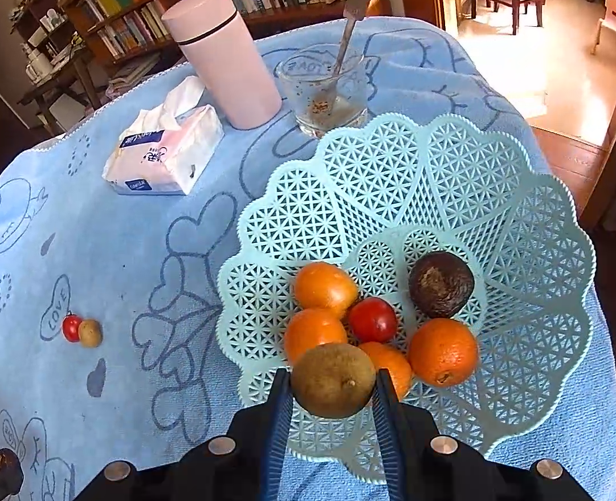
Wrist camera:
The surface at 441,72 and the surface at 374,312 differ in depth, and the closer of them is the surface at 374,312.
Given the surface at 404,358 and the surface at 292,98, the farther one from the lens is the surface at 292,98.
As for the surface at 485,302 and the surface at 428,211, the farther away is the surface at 428,211.
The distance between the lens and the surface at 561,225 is 151mm.
